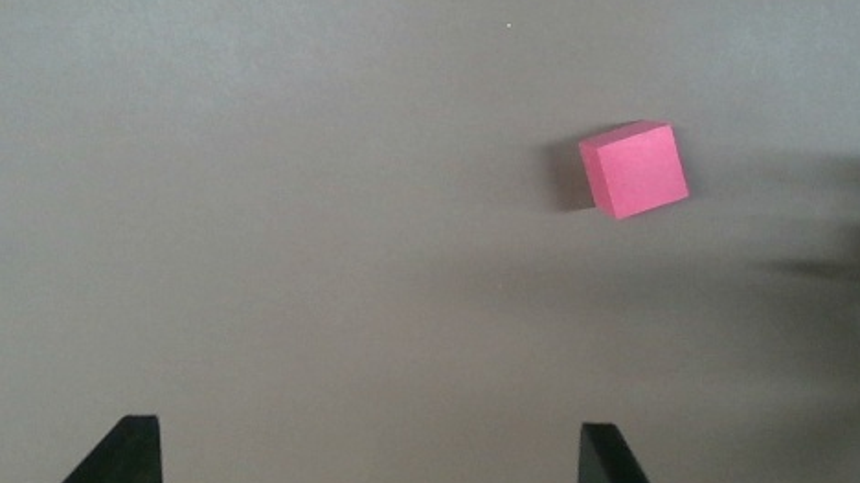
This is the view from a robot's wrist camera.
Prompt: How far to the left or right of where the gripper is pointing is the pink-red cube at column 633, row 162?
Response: That's 17.6 centimetres to the right.

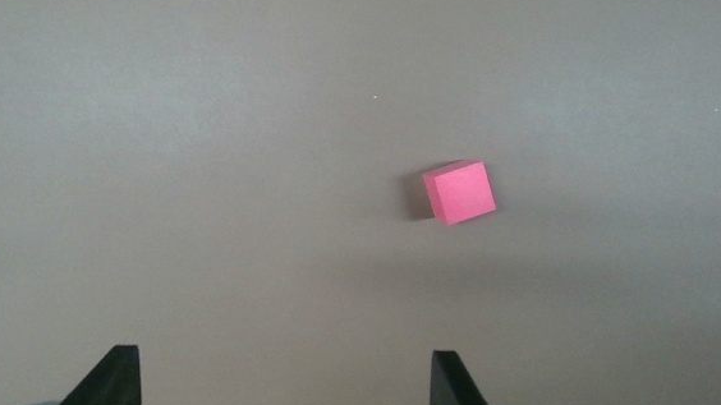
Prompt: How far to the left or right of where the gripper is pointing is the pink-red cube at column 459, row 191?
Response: That's 17.4 centimetres to the right.

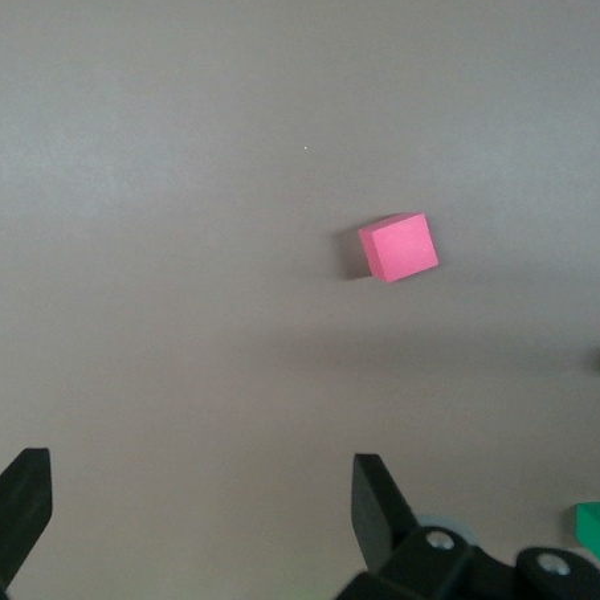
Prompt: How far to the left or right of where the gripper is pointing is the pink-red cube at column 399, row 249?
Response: That's 18.7 centimetres to the right.

